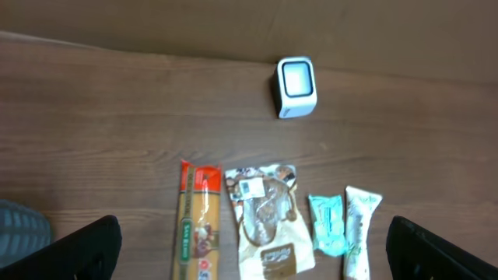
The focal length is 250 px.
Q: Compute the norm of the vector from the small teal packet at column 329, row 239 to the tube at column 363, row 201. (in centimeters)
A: 11.9
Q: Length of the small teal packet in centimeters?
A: 11.9
